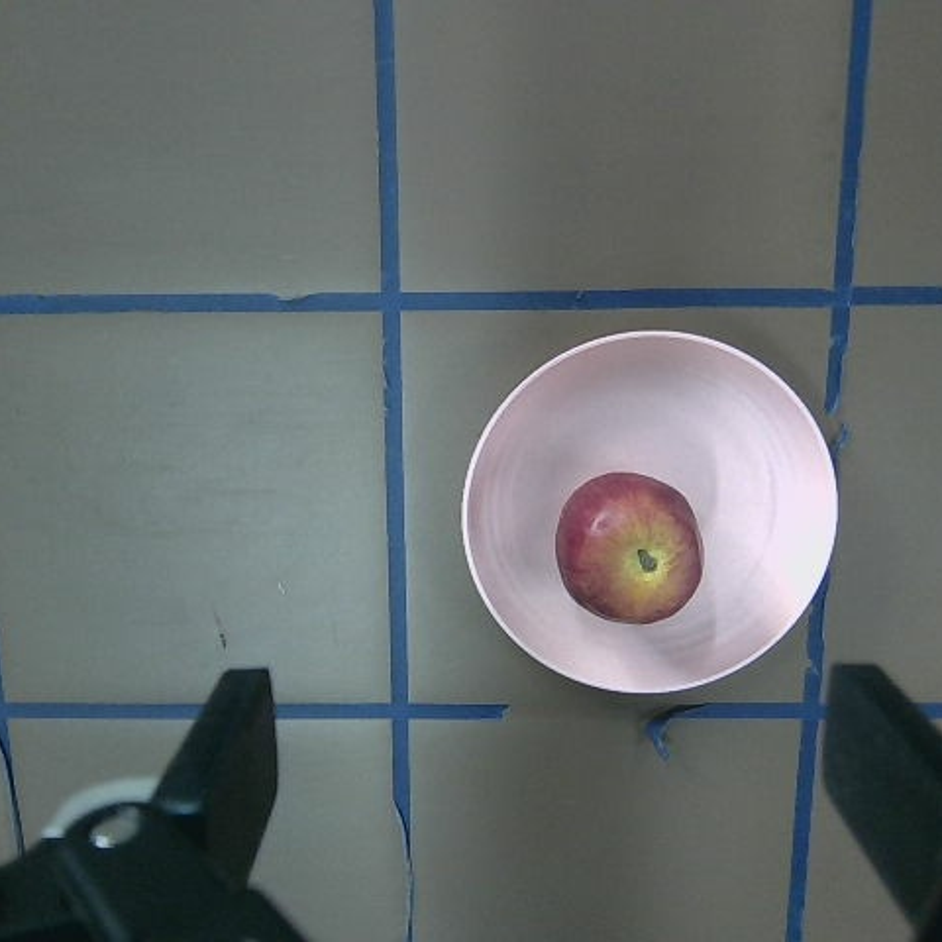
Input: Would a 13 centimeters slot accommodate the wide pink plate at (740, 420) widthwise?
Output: No.
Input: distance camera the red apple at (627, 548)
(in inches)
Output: 17.2 inches.
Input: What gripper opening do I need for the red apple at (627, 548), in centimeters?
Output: 7.0 centimeters.
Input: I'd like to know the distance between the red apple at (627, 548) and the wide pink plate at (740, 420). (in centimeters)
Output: 10.5 centimeters.
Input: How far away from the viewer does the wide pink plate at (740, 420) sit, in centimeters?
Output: 48.5 centimeters.
